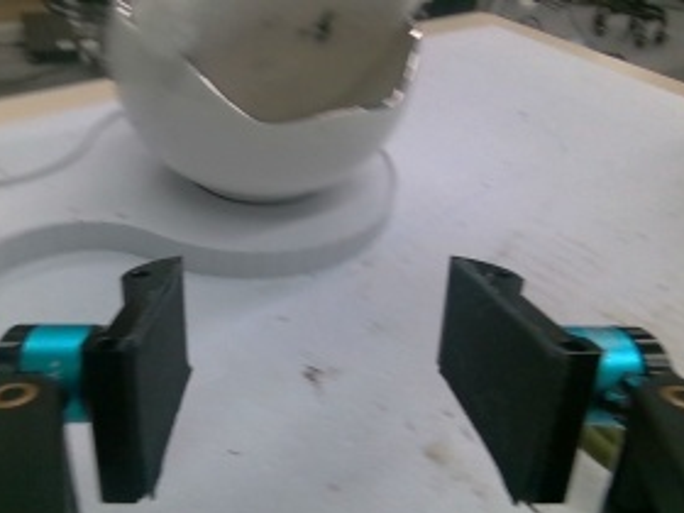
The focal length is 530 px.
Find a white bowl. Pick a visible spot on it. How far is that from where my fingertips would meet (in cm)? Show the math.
Where the fingertips would meet: pixel (314, 328), depth ≈ 11.4 cm
White bowl: pixel (282, 142), depth ≈ 20.5 cm
Ahead = object depth − fingertip depth = 20.5 − 11.4 = 9.1 cm
Right of the fingertips ≈ -0.5 cm
Down from the fingertips ≈ -6.6 cm
Total distance = √(ahead² + right² + down²) = √(9.1² + (-0.5)² + (-6.6)²) = 11.3 cm
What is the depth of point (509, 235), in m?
0.284
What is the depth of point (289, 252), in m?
0.236
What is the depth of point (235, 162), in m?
0.214
